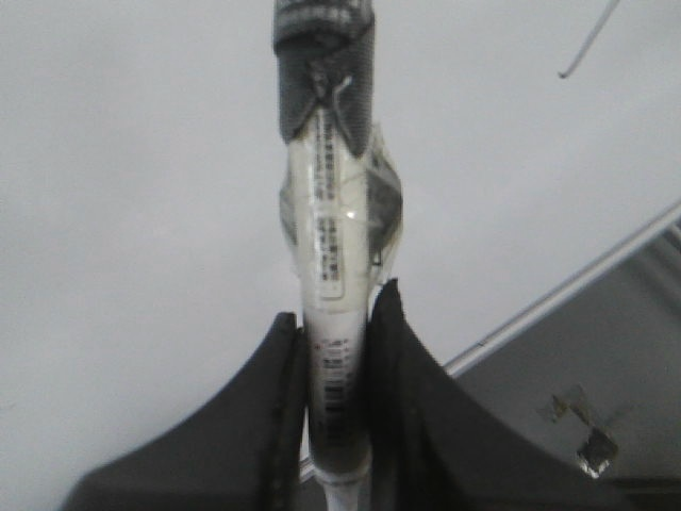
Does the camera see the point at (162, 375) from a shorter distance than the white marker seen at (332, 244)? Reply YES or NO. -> NO.
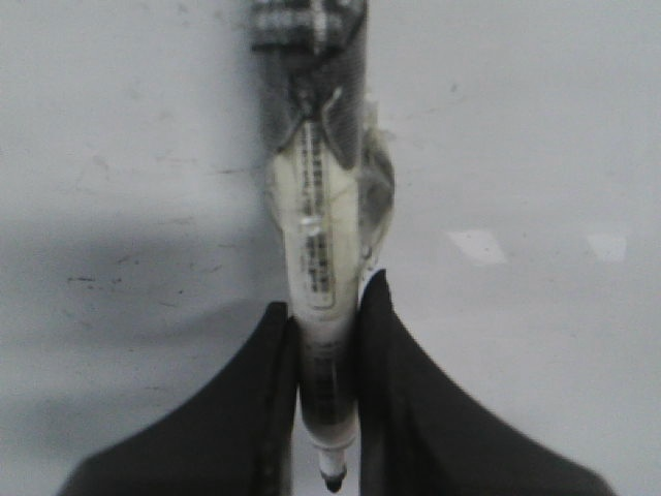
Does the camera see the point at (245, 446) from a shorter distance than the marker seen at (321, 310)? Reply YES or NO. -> YES.
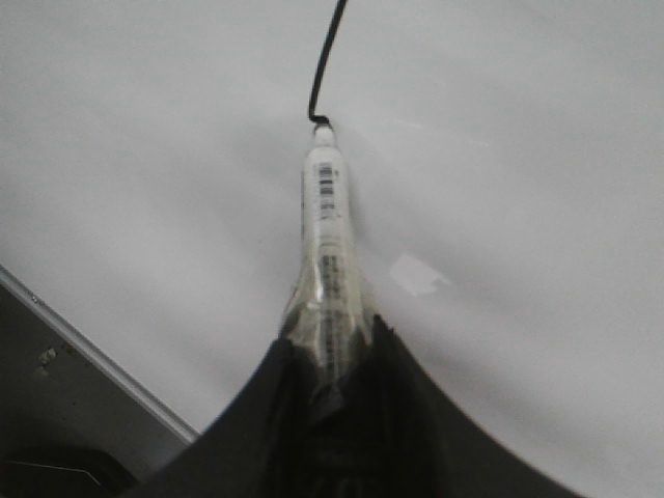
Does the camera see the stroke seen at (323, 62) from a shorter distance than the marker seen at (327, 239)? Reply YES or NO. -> NO.
